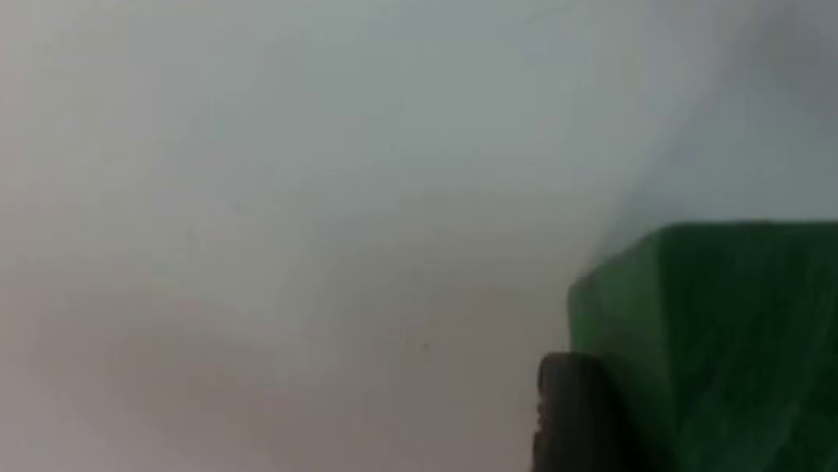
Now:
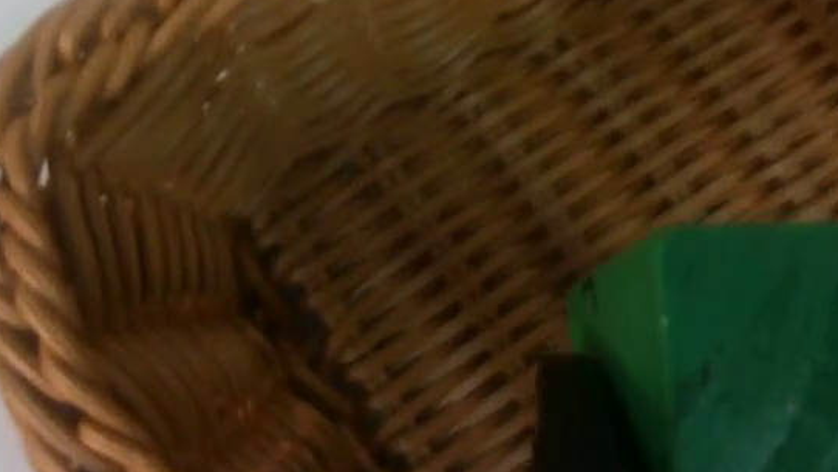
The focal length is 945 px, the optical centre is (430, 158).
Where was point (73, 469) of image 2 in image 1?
out of view
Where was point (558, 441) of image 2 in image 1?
on the gripper
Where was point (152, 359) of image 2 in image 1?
out of view
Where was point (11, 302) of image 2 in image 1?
out of view
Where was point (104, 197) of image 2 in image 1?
out of view
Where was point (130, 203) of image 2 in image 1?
out of view
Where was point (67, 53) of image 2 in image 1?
out of view
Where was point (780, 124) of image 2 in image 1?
out of view
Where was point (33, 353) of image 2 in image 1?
out of view
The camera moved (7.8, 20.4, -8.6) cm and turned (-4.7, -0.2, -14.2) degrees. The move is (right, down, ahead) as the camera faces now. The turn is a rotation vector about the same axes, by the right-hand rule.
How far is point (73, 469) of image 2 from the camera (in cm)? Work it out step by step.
In image 1: out of view, so can't triangulate
Depth by eye: about 12.3 cm
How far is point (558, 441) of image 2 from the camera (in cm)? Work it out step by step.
In image 1: it moves with the camera, so can't triangulate
Depth by eye: about 9.2 cm
